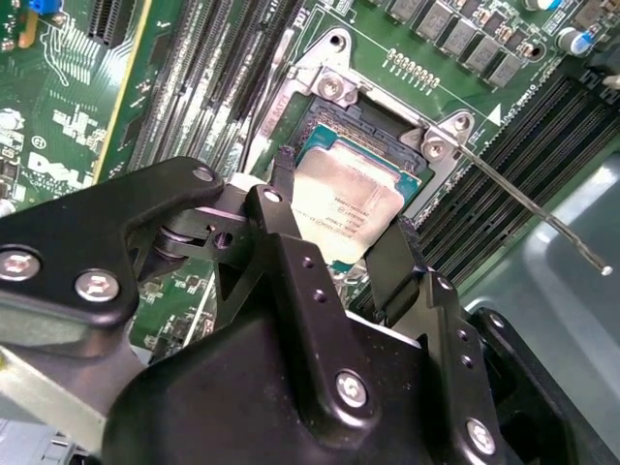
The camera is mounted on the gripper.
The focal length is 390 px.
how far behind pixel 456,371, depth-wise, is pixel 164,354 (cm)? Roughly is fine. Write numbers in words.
Thirteen centimetres.
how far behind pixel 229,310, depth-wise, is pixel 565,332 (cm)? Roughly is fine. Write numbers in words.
Five centimetres.
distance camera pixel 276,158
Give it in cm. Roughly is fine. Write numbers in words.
Thirteen centimetres.
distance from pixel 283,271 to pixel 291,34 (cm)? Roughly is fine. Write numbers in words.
Nine centimetres.
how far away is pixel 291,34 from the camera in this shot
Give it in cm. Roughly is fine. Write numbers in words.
Thirteen centimetres.
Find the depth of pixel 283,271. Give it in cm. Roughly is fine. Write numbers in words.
Eight centimetres.
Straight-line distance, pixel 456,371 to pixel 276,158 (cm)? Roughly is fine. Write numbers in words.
Nine centimetres.
